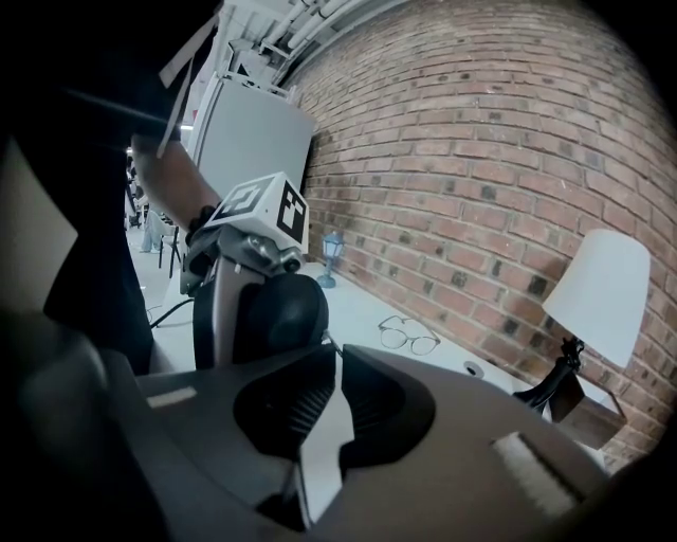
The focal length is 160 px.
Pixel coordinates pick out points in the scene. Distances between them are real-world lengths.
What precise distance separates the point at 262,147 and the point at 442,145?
2.356 ft

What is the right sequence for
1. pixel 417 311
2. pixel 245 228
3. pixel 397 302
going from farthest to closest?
pixel 397 302, pixel 417 311, pixel 245 228

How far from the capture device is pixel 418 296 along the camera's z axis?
18.00 inches

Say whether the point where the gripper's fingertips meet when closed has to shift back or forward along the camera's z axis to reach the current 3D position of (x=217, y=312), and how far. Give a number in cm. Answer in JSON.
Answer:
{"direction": "back", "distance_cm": 2.1}

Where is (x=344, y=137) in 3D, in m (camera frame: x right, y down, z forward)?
(0.008, -0.610, 0.641)

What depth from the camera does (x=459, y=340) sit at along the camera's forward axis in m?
0.364

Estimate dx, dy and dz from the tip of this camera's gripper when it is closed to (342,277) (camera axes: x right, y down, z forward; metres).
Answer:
(0.005, 0.001, 0.577)

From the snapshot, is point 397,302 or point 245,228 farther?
point 397,302

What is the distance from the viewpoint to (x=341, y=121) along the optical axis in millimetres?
647

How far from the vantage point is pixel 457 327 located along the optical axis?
1.216 feet

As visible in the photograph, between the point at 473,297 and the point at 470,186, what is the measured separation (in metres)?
0.292

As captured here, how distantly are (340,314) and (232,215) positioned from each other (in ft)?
1.190

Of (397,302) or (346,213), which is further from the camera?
(346,213)

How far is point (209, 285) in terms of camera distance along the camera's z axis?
0.312ft

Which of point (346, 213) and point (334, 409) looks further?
point (346, 213)

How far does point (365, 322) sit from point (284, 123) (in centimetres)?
91.7

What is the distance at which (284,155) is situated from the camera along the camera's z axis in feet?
2.183

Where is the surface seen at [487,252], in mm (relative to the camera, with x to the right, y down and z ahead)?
(359, -32, 317)

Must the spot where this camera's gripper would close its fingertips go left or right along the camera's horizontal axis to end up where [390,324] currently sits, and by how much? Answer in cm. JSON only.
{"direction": "right", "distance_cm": 14.1}

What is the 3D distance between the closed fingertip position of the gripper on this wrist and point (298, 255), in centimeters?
9.5

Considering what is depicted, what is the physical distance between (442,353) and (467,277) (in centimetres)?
20.2

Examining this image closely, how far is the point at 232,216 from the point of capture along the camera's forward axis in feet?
0.360

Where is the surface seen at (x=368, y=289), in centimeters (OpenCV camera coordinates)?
(9.8, 9.2, 59.4)

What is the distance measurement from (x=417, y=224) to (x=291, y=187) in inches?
16.11

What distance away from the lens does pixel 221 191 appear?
548mm

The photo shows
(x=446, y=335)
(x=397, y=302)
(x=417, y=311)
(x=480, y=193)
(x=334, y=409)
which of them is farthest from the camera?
(x=397, y=302)

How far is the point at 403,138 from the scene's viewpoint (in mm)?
445
